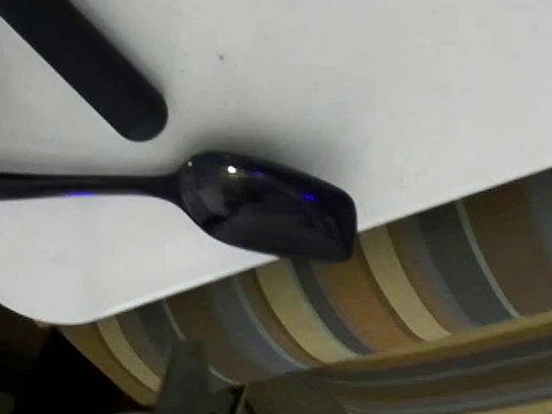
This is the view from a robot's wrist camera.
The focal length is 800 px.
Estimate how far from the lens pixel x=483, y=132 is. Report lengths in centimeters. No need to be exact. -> about 33 centimeters
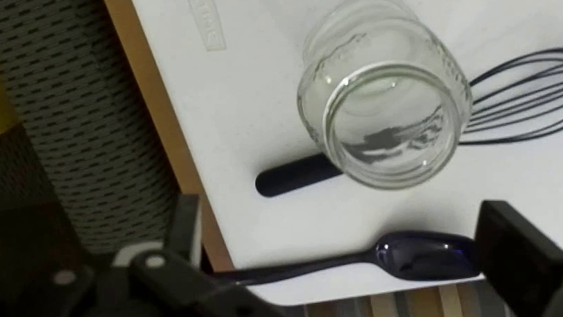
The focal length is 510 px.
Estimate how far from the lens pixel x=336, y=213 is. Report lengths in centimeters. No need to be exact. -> about 45 centimeters
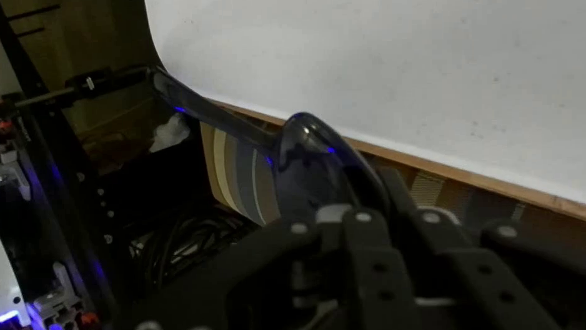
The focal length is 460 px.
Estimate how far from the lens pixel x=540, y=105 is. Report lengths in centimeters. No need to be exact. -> about 15 centimeters
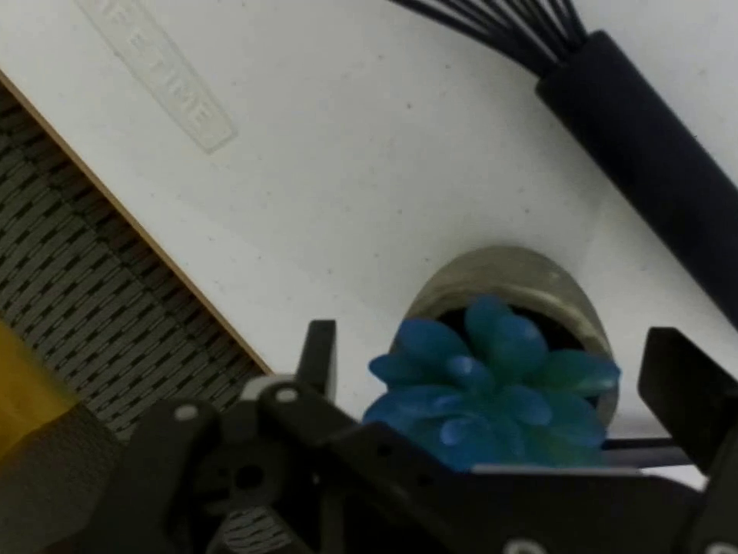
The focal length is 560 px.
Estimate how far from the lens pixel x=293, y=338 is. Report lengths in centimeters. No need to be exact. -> about 23 centimeters
